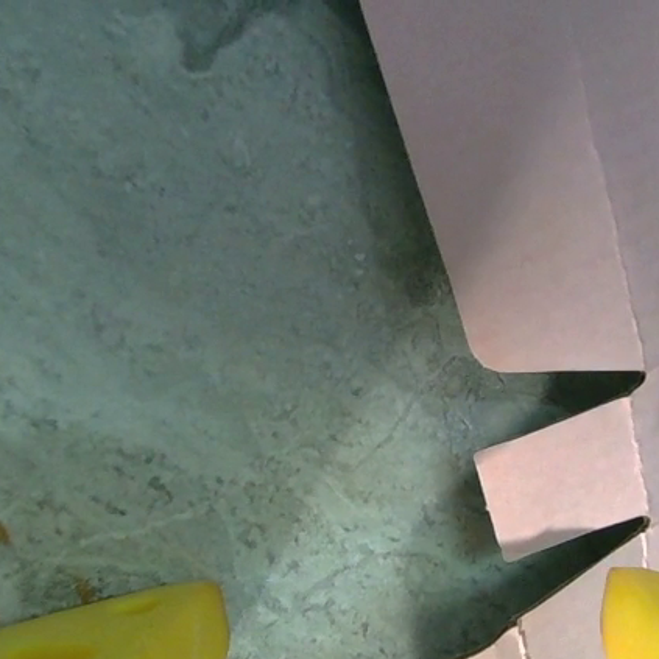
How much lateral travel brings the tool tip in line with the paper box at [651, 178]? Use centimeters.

3.9 cm right

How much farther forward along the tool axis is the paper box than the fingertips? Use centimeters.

about 3.2 cm

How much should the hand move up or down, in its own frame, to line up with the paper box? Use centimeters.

5.8 cm up

